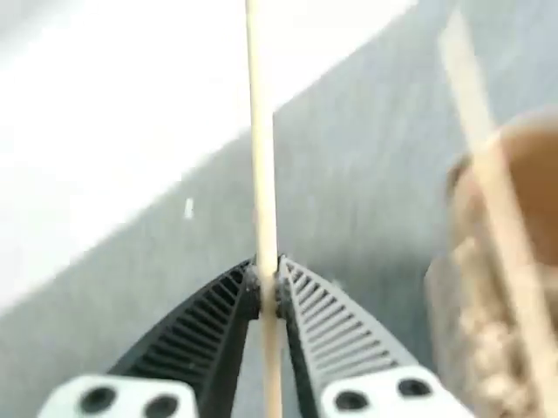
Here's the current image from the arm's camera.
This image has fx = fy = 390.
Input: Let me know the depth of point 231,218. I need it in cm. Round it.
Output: 43 centimeters
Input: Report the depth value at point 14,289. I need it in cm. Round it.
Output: 44 centimeters
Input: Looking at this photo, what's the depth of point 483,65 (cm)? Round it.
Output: 43 centimeters
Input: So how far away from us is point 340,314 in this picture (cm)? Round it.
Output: 10 centimeters
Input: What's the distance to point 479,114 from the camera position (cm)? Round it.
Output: 41 centimeters
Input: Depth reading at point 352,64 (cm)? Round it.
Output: 48 centimeters
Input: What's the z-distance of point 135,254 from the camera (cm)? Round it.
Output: 44 centimeters
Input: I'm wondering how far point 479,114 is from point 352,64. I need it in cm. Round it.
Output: 16 centimeters
